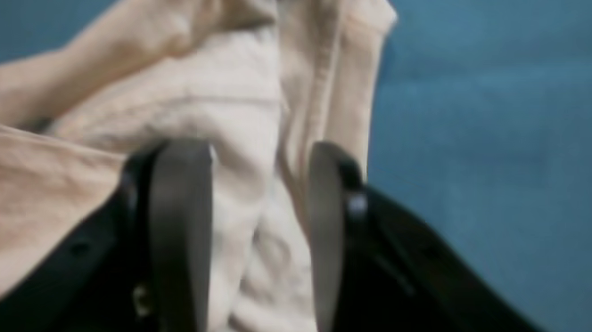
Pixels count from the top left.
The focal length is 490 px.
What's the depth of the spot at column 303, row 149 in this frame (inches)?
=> 8.3
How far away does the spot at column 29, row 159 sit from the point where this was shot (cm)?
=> 20.0
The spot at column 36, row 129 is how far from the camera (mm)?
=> 214
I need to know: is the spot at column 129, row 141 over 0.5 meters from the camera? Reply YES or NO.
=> NO
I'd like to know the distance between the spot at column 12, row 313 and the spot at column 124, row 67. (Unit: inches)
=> 6.7
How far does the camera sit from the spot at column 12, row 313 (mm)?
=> 62
